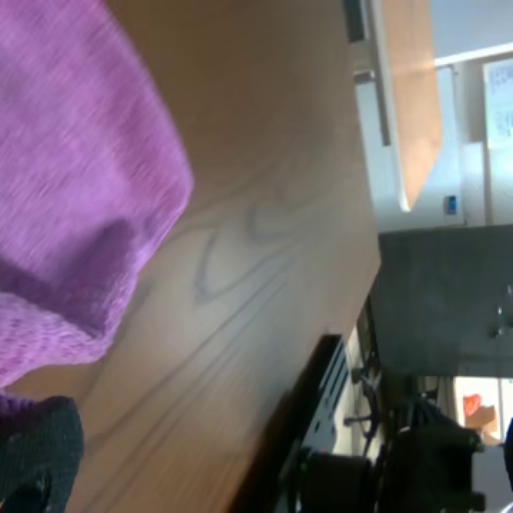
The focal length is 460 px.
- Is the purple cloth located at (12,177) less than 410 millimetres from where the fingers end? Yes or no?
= Yes.
